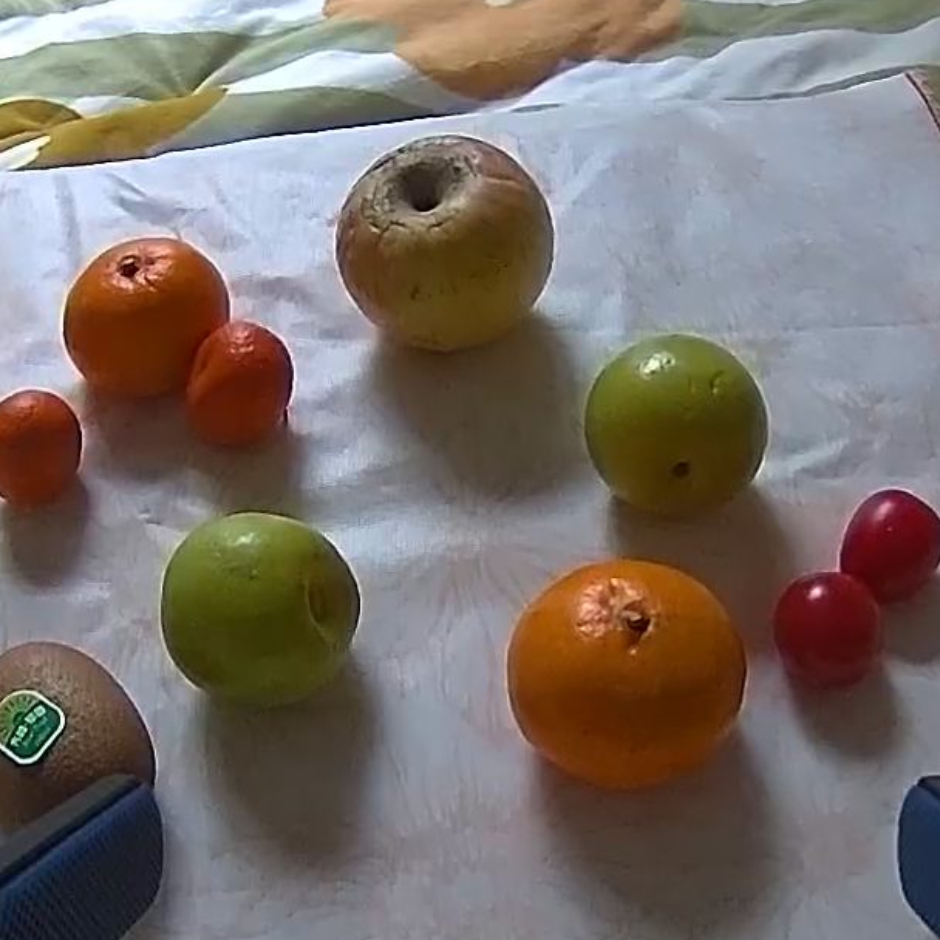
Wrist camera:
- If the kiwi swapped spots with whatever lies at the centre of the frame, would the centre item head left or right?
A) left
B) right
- A
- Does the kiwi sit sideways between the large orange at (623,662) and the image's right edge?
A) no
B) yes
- A
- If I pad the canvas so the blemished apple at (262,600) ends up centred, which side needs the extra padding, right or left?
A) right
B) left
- B
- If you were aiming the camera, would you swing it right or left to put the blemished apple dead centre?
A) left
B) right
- A
